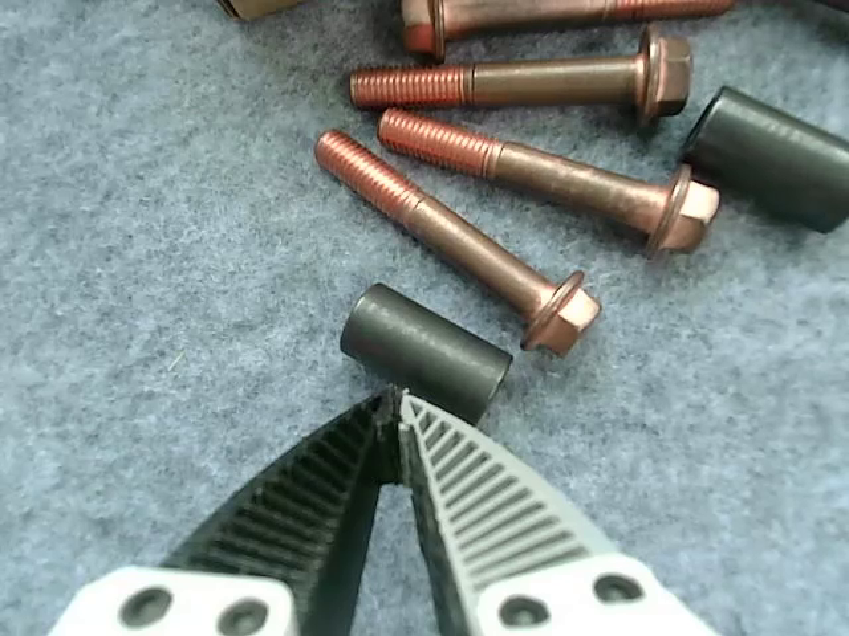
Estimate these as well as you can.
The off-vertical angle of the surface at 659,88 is 65 deg.
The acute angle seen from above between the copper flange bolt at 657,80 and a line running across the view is 0 deg.
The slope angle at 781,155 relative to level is 11 deg.
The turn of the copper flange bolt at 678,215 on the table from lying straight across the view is 26 deg.
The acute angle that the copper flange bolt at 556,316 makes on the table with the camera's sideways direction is 43 deg.
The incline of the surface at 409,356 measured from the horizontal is 15 deg.
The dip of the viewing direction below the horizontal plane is 81 deg.
